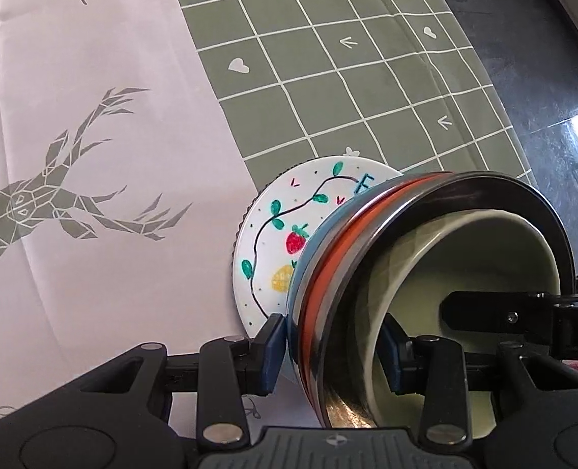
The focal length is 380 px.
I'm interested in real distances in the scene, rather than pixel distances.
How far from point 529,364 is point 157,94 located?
0.257 meters

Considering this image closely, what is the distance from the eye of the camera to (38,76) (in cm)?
21.7

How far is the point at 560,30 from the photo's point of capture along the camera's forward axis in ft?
5.592

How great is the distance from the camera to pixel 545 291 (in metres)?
0.121

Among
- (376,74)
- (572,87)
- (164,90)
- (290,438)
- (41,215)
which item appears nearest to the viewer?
(290,438)

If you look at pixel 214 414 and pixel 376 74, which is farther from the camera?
pixel 376 74

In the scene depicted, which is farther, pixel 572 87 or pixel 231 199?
pixel 572 87

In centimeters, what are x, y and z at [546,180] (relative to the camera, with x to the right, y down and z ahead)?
(113.5, -24.4, 139.6)

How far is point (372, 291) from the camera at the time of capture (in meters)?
0.110

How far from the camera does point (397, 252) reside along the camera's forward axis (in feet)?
0.375

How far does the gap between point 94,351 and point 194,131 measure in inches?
6.07

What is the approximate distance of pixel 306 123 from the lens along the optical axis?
0.264 meters

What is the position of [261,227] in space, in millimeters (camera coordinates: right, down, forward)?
(-16, -4, 217)

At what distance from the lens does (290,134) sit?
259mm

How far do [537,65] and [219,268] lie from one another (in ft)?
6.776

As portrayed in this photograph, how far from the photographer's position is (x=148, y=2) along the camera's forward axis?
0.819 ft

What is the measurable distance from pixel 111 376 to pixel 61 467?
3.7 centimetres

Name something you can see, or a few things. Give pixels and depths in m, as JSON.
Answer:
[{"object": "white plate", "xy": [278, 219], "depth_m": 0.223}, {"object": "green checked tablecloth", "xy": [334, 47], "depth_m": 0.285}, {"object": "white deer-print runner", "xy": [54, 123], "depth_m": 0.217}]
